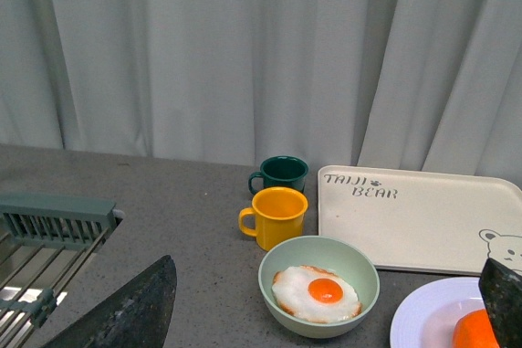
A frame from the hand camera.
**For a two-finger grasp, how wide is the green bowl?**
13.3 centimeters.

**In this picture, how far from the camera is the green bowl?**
46.3 centimeters.

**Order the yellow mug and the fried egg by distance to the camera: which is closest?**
The fried egg.

